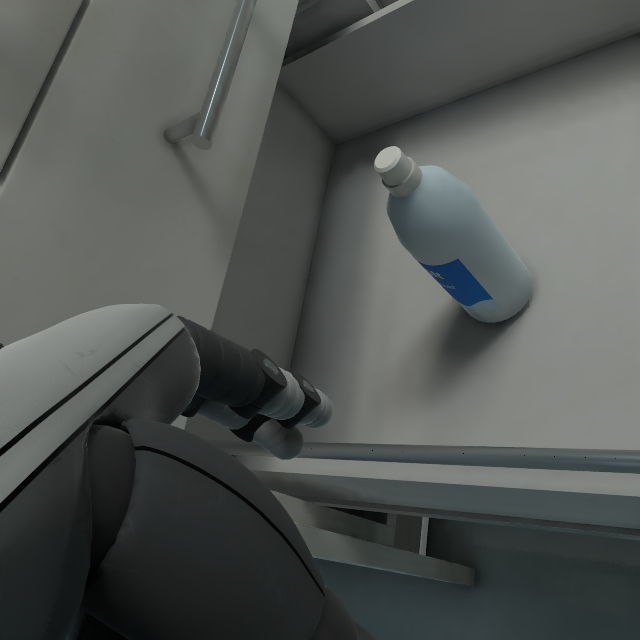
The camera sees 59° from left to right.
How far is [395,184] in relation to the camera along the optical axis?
0.403 meters

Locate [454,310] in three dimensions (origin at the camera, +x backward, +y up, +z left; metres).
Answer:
(-0.568, 0.010, -0.135)

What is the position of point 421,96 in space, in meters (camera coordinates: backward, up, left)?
(-0.696, 0.276, -0.125)

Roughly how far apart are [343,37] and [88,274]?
0.473 m

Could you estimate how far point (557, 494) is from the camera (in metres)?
0.316

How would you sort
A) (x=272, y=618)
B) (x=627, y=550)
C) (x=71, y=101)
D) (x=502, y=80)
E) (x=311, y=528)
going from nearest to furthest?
(x=272, y=618) < (x=71, y=101) < (x=311, y=528) < (x=627, y=550) < (x=502, y=80)

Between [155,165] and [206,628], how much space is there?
1.006ft

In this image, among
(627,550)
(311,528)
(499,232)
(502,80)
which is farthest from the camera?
(502,80)

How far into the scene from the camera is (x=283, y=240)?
690mm

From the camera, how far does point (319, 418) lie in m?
0.203

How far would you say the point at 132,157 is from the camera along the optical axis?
1.080ft

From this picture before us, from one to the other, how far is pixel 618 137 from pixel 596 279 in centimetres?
15.2

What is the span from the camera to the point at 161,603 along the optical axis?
0.078 meters

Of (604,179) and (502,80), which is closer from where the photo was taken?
(604,179)

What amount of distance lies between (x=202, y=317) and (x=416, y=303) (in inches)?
11.84

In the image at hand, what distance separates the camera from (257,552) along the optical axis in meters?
0.085

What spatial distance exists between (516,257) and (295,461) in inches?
10.22

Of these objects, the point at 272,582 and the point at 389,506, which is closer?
the point at 272,582

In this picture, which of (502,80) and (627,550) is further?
(502,80)

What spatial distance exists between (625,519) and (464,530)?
1.065 feet

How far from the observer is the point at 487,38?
60.8 centimetres

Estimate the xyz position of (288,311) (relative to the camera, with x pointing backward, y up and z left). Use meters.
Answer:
(-0.682, 0.010, 0.038)

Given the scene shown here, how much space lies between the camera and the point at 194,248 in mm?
359
